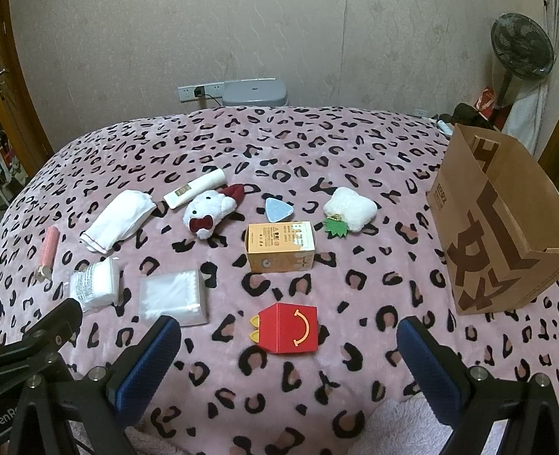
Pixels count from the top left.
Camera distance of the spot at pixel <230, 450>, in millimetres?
Roughly 196 millimetres.

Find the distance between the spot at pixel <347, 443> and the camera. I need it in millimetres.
Roughly 203 millimetres.

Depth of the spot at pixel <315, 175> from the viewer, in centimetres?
Roughly 45.7 centimetres.

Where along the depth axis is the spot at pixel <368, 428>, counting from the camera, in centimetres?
Roughly 21.2 centimetres.

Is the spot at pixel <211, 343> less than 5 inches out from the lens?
No.

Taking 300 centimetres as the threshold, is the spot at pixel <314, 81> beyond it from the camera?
No.

